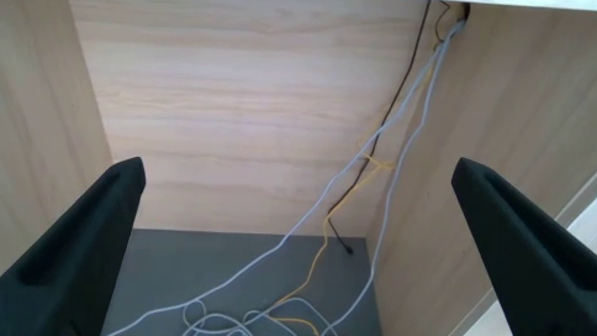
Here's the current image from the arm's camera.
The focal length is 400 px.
| depth reading for the spot at [306, 134] | 104.3 cm. |
| depth to the spot at [16, 130] | 65.2 cm. |
| depth of the spot at [130, 66] | 89.7 cm. |
| the spot at [354, 114] depth (from camera) | 100.6 cm. |
| the spot at [144, 299] depth from viewpoint | 108.9 cm. |
| the spot at [432, 79] depth from viewpoint | 91.8 cm. |
| depth to the spot at [305, 324] | 110.3 cm. |
